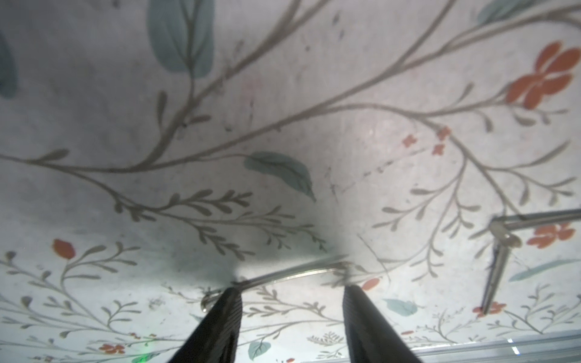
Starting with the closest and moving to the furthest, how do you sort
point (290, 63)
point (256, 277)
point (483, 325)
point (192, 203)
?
point (290, 63) < point (192, 203) < point (256, 277) < point (483, 325)

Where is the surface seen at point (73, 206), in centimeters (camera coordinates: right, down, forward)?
(-7.2, 0.8, 6.8)

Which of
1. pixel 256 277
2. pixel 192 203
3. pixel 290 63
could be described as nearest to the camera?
pixel 290 63

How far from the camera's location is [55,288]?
0.09m

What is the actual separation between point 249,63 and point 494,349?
0.25 metres

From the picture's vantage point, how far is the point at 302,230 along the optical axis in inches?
3.07

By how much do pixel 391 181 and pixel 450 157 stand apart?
0.02 m

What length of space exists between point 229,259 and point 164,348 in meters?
0.10

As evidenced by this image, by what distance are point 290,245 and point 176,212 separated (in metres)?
0.04

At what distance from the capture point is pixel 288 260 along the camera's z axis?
88 mm

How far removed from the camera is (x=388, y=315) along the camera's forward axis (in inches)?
4.70

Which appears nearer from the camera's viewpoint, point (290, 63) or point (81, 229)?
point (290, 63)

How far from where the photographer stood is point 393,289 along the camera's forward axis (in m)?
0.10

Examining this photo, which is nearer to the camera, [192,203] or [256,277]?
[192,203]

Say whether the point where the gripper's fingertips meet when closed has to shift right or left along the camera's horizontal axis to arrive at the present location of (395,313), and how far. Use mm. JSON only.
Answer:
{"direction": "right", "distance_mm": 61}

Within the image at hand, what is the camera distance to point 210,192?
0.07m

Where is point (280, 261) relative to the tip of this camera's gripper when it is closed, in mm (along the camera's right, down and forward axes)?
(-4, -18, -8)

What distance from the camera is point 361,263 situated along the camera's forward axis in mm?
91

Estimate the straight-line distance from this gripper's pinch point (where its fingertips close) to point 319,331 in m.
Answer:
0.05

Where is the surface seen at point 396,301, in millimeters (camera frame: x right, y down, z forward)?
(58, 61, 111)

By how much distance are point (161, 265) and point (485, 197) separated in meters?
0.13

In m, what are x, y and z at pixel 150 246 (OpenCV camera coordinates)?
(-0.055, 0.024, 0.079)

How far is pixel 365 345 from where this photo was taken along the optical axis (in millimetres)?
71

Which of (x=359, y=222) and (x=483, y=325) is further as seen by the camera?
(x=483, y=325)

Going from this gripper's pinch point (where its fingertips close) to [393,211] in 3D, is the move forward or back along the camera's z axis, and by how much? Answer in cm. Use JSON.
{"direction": "back", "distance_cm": 2.1}

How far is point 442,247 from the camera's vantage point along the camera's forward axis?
87 millimetres

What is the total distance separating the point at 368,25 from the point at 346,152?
29 mm
